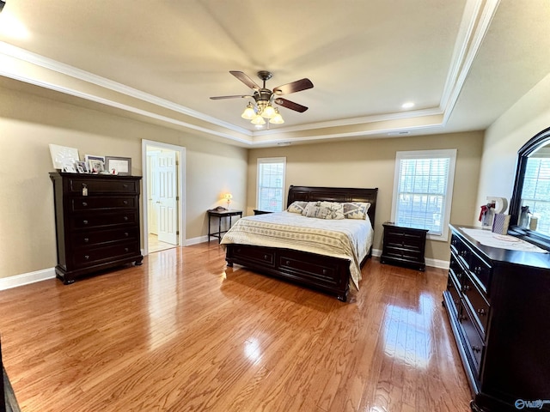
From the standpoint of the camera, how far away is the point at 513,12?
4.82 ft

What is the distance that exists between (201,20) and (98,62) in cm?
160

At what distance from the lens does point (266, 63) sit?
2662mm

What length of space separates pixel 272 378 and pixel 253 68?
3069 mm

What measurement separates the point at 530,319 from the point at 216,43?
3.25 meters

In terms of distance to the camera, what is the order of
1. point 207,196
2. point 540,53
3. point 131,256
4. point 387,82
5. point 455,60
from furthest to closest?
point 207,196, point 131,256, point 387,82, point 455,60, point 540,53

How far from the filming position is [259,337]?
2.25 m

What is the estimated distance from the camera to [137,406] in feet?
5.04

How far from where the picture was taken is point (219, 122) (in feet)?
16.4

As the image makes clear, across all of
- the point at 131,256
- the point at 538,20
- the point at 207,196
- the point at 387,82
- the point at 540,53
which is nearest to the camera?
the point at 538,20

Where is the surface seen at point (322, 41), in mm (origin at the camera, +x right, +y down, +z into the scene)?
(449, -1551, 2248)

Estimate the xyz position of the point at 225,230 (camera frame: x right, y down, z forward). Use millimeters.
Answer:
(-1298, 644, 6270)

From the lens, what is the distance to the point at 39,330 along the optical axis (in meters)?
2.23

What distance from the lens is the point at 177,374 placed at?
1794mm

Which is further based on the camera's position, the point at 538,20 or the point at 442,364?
the point at 442,364

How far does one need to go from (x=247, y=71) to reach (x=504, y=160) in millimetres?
3326

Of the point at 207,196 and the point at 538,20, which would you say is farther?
the point at 207,196

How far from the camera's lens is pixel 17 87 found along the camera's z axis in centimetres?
285

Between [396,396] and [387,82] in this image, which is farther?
[387,82]

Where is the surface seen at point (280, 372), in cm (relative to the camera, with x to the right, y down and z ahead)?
(4, 130, 186)

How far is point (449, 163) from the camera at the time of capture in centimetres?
425

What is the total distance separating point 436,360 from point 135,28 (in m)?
3.94

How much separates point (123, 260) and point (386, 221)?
4800 mm
